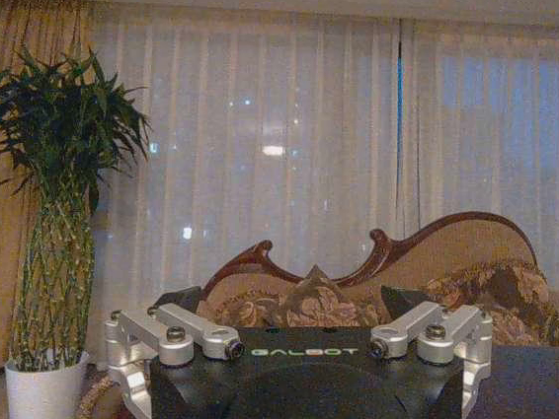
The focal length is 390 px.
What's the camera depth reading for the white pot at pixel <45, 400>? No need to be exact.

5 feet.

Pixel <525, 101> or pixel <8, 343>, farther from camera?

Pixel <525, 101> lies farther out.

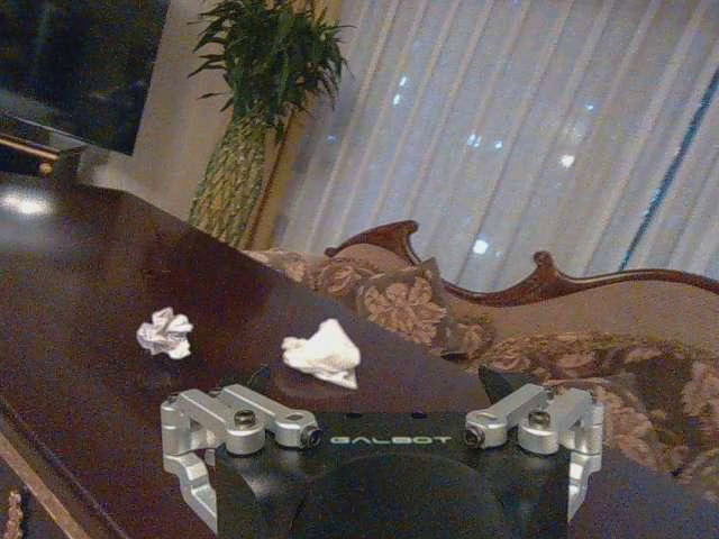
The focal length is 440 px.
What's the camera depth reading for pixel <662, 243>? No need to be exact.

7 feet.

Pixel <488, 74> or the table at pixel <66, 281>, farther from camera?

Pixel <488, 74> lies farther out.

